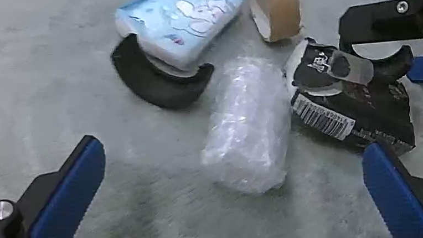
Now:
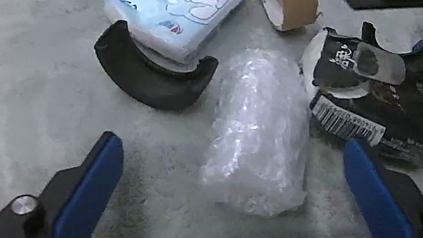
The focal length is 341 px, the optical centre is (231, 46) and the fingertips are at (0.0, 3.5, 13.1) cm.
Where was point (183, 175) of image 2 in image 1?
[186, 161]
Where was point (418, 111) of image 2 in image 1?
[389, 109]
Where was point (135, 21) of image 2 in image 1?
[143, 35]
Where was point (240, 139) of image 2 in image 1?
[232, 128]
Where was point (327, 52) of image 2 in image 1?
[306, 58]
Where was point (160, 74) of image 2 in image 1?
[166, 79]
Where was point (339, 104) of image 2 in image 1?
[314, 101]
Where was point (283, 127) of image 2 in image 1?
[267, 118]
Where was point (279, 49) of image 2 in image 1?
[267, 57]
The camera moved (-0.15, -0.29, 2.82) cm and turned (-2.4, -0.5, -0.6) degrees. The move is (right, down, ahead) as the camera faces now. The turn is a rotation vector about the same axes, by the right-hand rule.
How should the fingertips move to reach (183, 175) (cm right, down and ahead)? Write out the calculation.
Same point in image 1: (186, 161)
Lens distortion: small
With the camera's turn undone = (186, 161) rotated by (2.4, 0.5, 0.6) degrees = (188, 145)
Disparity in y = 145 - 175 = -30 px
Pixels from centre = 145 - 46 = 99 px
Depth = (focal length * move down - pixels from centre * move ahead) / disparity = (341 * (-0.29) - 99 * 2.82) / (-30) = (-98.89 - 279.18) / (-30) = -378.07 / (-30) = 12.6 cm
Right of the camera ~ -1.9 cm
Down from the camera ~ 5.0 cm
Offset = (right, down, depth) - fingertips = (-1.9, 5.0, 12.6) - (0.0, 3.5, 13.1) = (-1.9, 1.5, -0.5) cm
Is that point where the fingertips would close? maybe
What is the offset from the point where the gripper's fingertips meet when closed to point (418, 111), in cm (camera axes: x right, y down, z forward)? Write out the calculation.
Same point in image 1: (389, 109)
Lens distortion: too large to triangulate
Depth ~ 13.0 cm
Right of the camera ~ 8.1 cm
Down from the camera ~ 2.8 cm
Offset = (right, down, depth) - fingertips = (8.1, 2.8, 13.0) - (0.0, 3.5, 13.1) = (8.1, -0.7, -0.1) cm
Is that point where the fingertips would close? no
